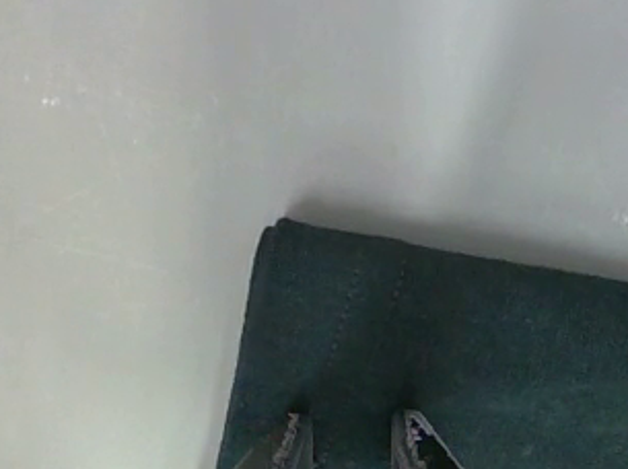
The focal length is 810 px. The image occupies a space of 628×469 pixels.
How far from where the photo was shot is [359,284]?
0.135 metres

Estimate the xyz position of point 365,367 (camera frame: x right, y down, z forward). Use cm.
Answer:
(0.9, 2.4, 14.0)

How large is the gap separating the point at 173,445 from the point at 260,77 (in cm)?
7.4

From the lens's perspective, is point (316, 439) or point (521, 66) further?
point (316, 439)

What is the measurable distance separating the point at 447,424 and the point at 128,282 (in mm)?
63

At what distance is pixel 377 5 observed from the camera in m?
0.119

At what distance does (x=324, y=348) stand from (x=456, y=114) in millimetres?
46

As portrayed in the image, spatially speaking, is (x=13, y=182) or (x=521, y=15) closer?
(x=521, y=15)

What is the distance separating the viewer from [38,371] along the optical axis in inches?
6.01

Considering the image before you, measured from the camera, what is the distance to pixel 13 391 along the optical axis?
15.6 centimetres

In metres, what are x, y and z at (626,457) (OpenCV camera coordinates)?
(0.057, 0.041, 0.142)

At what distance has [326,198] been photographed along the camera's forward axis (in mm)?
131

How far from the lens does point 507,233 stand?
5.07 inches

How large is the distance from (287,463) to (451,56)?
6.4 cm

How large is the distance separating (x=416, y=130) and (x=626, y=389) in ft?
0.192

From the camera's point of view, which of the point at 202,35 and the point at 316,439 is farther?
the point at 316,439

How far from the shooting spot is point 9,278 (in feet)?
0.479

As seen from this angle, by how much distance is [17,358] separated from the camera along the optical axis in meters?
0.152

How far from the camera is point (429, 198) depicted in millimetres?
129

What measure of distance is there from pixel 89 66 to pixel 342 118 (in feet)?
0.131

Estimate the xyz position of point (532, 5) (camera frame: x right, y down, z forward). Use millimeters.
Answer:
(31, -32, 116)
